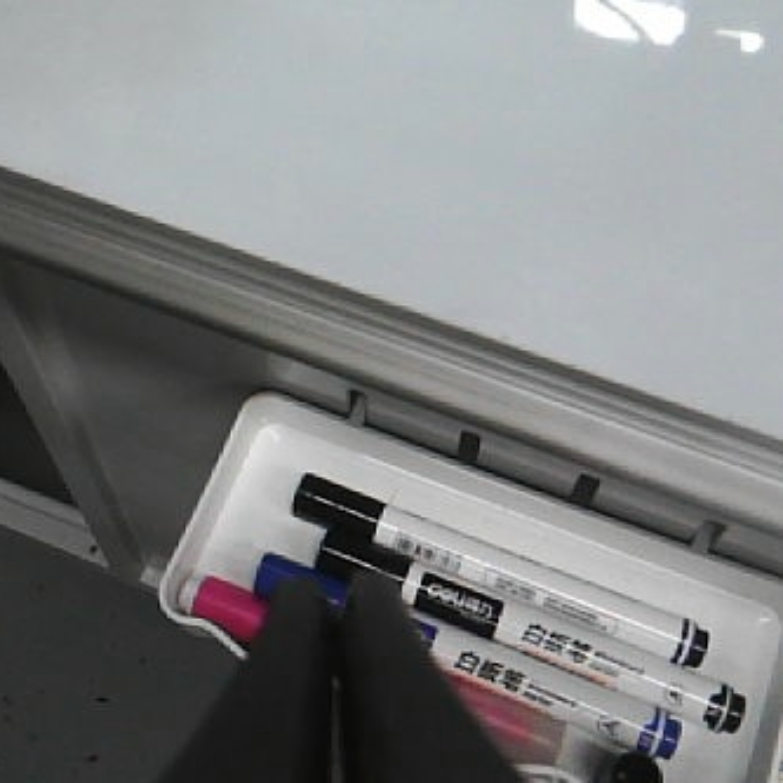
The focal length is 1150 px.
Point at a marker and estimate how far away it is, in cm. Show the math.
Position in the image: (450, 551)
Endpoints: (297, 493), (706, 650)
Apparent span = sqrt((706 - 297)^2 + (650 - 493)^2) = 438 px
Real span ≈ 14.3 cm
Depth = focal length * real span / apparent span = 1150 * 14.3 / 438 = 37.5 cm
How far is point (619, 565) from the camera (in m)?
0.39
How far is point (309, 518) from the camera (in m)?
0.40
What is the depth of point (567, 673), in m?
0.37
